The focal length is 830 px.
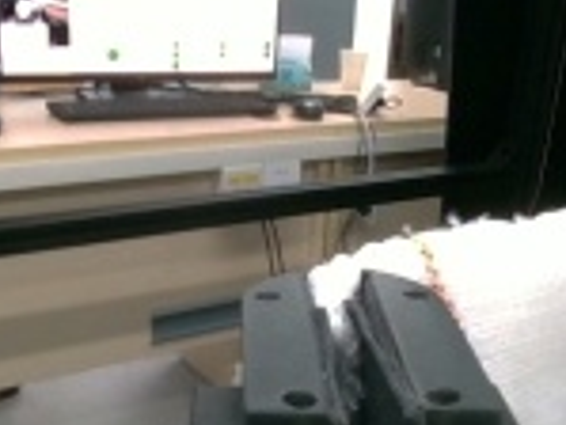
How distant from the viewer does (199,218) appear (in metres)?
1.108

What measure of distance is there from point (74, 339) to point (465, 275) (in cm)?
135.2

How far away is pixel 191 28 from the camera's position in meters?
1.724

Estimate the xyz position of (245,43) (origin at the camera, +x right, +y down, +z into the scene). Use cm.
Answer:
(-8.3, -35.3, 178.9)

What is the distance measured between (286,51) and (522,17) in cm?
71.3

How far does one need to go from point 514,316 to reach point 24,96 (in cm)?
164.6

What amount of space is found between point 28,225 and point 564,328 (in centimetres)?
89.0

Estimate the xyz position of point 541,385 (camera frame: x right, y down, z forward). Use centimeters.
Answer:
(4.7, 3.2, 15.1)

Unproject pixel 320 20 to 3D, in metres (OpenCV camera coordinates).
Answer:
(0.234, -1.214, 5.445)

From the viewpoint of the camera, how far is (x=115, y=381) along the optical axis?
2065 mm

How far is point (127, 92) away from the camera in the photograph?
168.4 cm

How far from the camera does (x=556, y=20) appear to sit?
4.489ft

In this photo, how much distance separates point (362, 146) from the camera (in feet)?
5.338

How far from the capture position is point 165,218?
3.535 ft

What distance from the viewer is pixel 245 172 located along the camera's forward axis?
1501 mm

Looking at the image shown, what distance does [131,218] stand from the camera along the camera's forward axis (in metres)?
1.049
